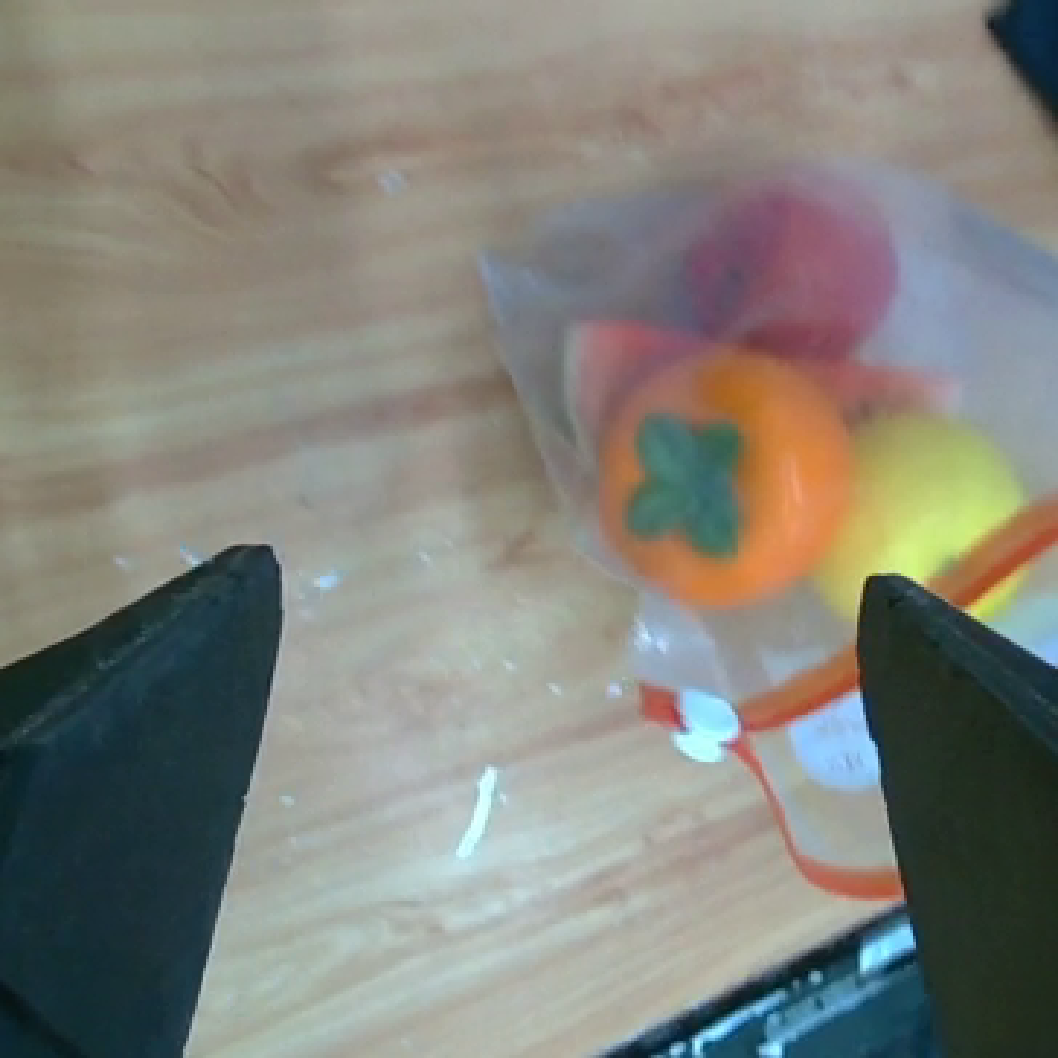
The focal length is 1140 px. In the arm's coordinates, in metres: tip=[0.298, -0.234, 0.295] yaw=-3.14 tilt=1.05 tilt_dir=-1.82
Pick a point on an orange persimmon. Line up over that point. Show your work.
Orange persimmon: pixel (722, 457)
Spot straight below the gripper: (256, 582)
Gap right in the picture ≈ 0.122 m
Gap up in the picture ≈ 0.042 m
Picture right, in the arm's axes = (cos(yaw), sin(yaw)) = (cos(-3.14), sin(-3.14)) = (-1.000, -0.002)
Picture up, in the arm's axes = (-sin(yaw), cos(yaw)) = (0.002, -1.000)
Move = gap right × picture right + gap up × picture up = 0.122 × (-1.000, -0.002) + 0.042 × (0.002, -1.000) = (-0.122, -0.042) m
New position = tip + move = (0.298, -0.234) + (-0.122, -0.042) = (0.176, -0.276) m
Distance to move = √((-0.122)² + (-0.042)²) = 0.129 m
Lined up to begin with (within 0.02 m)? 0.129 ≥ 0.02, so no
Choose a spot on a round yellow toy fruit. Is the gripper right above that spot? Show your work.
Round yellow toy fruit: pixel (931, 481)
Spot straight below the gripper: (256, 582)
Gap right in the picture ≈ 0.194 m
Gap up in the picture ≈ 0.038 m
Picture right, in the arm's axes = (cos(yaw), sin(yaw)) = (cos(-3.14), sin(-3.14)) = (-1.000, -0.002)
Picture up, in the arm's axes = (-sin(yaw), cos(yaw)) = (0.002, -1.000)
Move = gap right × picture right + gap up × picture up = 0.194 × (-1.000, -0.002) + 0.038 × (0.002, -1.000) = (-0.194, -0.038) m
New position = tip + move = (0.298, -0.234) + (-0.194, -0.038) = (0.104, -0.272) m
Distance to move = √((-0.194)² + (-0.038)²) = 0.198 m
Lined up (within 0.02 m)? 0.198 ≥ 0.02, so no
